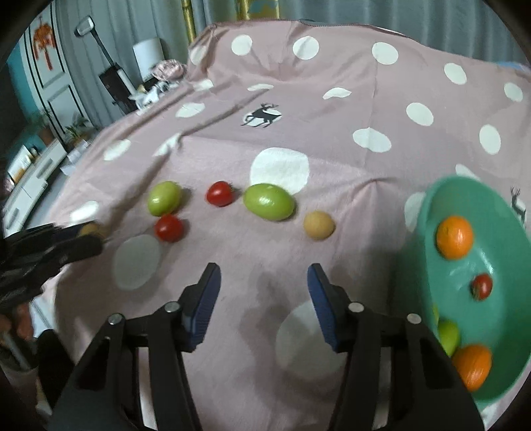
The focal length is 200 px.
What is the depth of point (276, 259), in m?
0.182
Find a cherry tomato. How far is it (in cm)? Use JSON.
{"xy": [168, 228], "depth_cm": 19.0}
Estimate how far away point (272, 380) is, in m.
0.112
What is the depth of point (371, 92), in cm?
35.3
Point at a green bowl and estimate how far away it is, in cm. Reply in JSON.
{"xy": [423, 261], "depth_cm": 8.7}
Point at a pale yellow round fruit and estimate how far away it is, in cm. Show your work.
Position in the image: (319, 225)
Endpoints: (305, 232), (331, 217)
Apparent span = √((331 - 305)² + (232 - 217)²) = 30 px
Physical span ≈ 2.7 cm
Depth = focal length · physical span / apparent span = 200 · 2.7 / 30 = 18.0 cm
